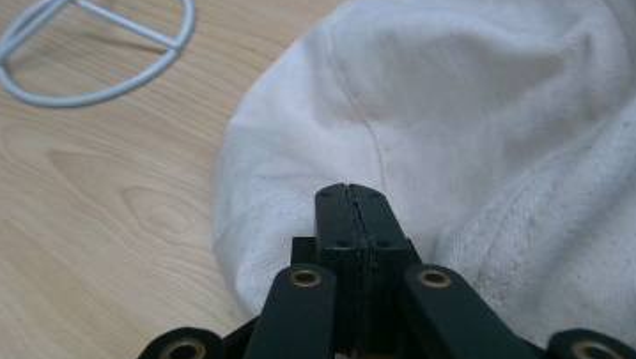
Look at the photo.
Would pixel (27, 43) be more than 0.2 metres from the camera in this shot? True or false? True.
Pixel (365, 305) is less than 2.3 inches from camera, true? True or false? False.
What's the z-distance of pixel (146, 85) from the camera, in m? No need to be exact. Roughly 0.24 metres.
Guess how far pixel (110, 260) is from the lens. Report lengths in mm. Roughly 176 millimetres.
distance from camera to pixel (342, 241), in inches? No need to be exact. Roughly 3 inches.
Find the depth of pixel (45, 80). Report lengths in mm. Roughly 247 millimetres.
